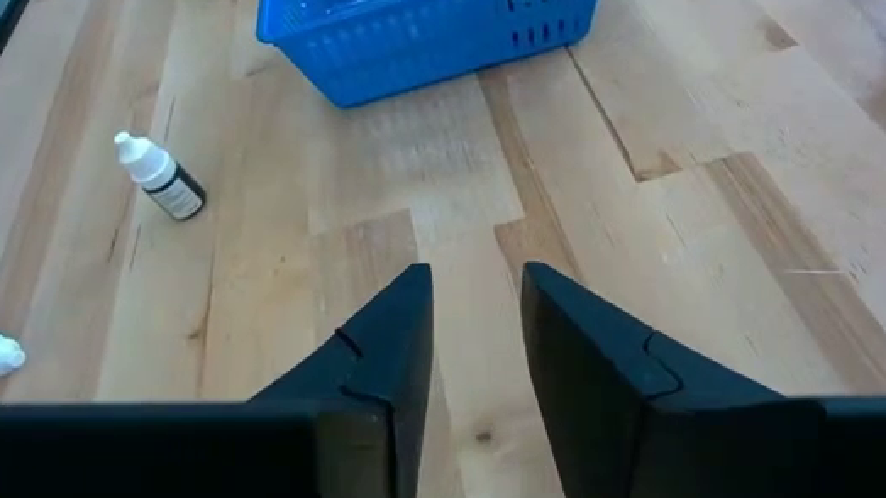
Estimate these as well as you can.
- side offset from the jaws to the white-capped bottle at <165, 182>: 12.7 centimeters left.
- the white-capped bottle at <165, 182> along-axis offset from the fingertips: 12.7 centimeters.
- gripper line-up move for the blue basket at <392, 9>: 2.8 centimeters left, 5.0 centimeters up.
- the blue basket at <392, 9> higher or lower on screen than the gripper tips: Higher.
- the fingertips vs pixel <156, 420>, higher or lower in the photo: Higher.
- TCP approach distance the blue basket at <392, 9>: 13.7 centimeters.
